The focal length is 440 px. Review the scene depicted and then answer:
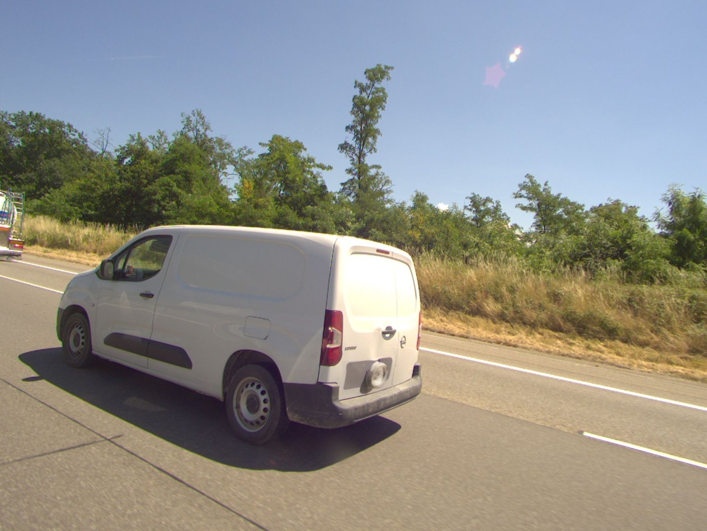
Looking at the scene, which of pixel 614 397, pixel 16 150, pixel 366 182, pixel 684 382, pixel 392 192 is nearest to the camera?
pixel 614 397

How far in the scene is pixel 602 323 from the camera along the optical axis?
44.5ft

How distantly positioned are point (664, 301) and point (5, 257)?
2721 cm

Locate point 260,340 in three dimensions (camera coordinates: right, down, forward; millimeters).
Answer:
(-760, 598, 3639)

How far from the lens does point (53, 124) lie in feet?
252

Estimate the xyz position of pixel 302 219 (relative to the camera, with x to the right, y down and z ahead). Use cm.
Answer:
(-343, -302, 3006)

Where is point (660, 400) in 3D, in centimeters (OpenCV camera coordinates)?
(565, 238, 765)

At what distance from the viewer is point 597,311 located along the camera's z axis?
45.3 ft

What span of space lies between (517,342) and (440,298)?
11299mm

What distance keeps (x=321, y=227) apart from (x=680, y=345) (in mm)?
21929

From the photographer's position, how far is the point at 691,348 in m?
11.9

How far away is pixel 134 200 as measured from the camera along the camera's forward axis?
44.8 m

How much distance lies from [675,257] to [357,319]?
2182cm

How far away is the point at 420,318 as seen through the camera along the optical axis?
2.96m

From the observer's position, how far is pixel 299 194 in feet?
104

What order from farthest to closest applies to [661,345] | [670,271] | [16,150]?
[16,150] → [670,271] → [661,345]

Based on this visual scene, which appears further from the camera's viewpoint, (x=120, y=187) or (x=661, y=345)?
(x=120, y=187)

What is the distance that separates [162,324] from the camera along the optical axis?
4390 mm

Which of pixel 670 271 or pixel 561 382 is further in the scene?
pixel 670 271

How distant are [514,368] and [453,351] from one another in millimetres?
7640

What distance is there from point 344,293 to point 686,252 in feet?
76.4

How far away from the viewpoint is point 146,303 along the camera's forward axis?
15.1 ft

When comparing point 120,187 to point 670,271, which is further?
point 120,187
